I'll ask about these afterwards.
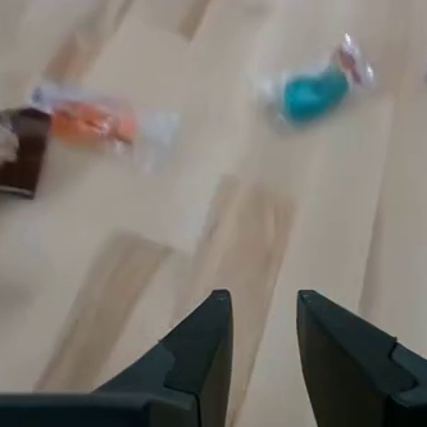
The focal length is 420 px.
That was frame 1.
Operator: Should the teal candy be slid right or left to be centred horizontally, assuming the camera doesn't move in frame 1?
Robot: Left
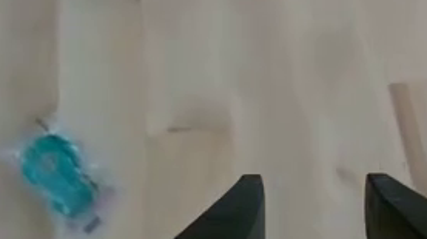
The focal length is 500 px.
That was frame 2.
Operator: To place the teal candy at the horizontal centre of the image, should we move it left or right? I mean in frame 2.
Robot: Right
